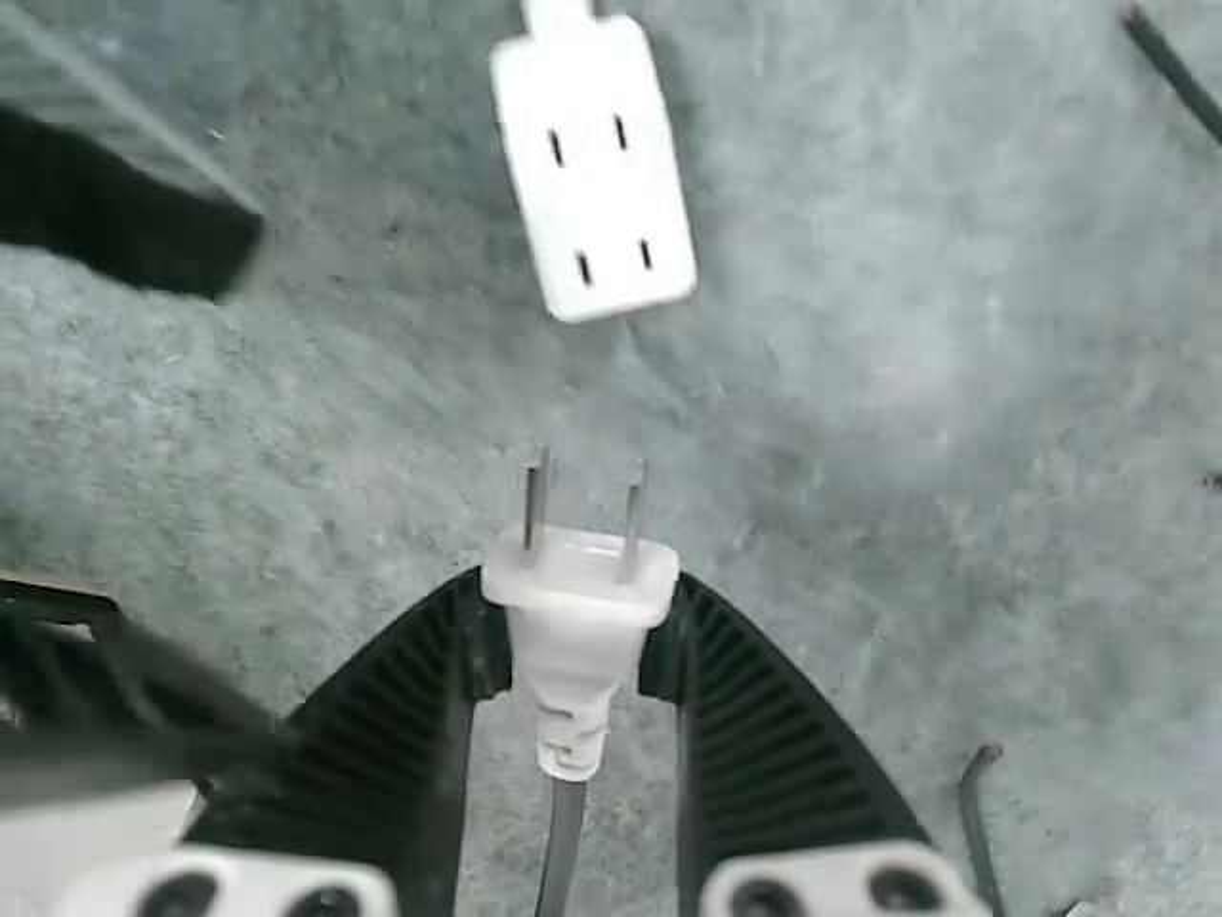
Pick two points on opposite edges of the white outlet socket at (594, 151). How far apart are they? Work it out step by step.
Actual size ≈ 3.1 cm
Opposite edges: (508, 171), (672, 134)
Size in the image = √((672 − 508)² + (171 − 134)²) = 168 px
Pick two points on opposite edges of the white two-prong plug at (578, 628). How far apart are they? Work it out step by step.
Actual size ≈ 2.5 cm
Opposite edges: (482, 585), (640, 656)
Size in the image = √((640 − 482)² + (656 − 585)²) = 173 px
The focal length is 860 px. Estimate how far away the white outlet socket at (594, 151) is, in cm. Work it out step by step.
Depth = focal length × actual size / size in the image = 860 × 3.1 / 168 = 15.9 cm
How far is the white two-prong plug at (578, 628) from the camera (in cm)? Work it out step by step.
Depth = focal length × actual size / size in the image = 860 × 2.5 / 173 = 12.4 cm
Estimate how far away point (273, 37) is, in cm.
16.4
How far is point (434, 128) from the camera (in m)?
0.171
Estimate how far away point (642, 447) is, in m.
0.201
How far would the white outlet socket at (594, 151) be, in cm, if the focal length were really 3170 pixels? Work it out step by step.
Depth = focal length × actual size / size in the image = 3170 × 3.1 / 168 = 58.5 cm
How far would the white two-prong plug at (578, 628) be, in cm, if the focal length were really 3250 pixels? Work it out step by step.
Depth = focal length × actual size / size in the image = 3250 × 2.5 / 173 = 47.0 cm
